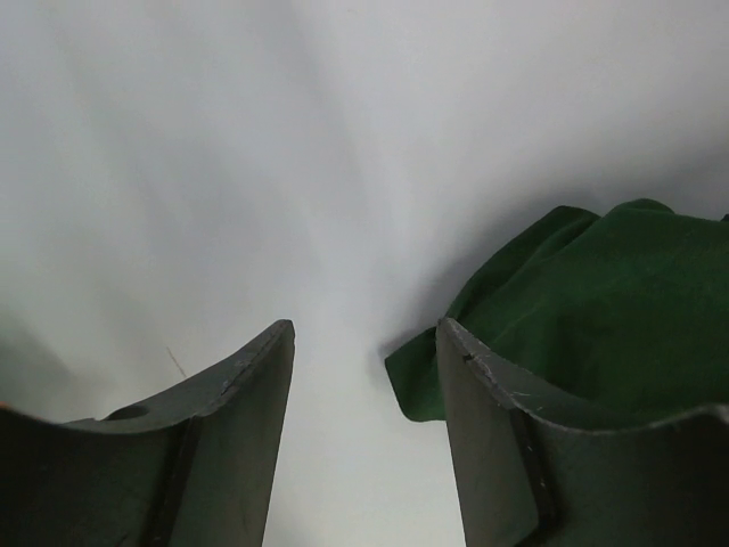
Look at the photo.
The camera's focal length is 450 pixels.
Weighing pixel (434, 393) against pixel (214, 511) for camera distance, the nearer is pixel (214, 511).
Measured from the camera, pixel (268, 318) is 0.241 m away.
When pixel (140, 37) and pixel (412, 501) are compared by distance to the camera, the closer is pixel (140, 37).
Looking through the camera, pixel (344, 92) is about 0.212 m away.
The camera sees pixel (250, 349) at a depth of 0.115 m.
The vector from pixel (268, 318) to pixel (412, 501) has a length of 0.154 m.
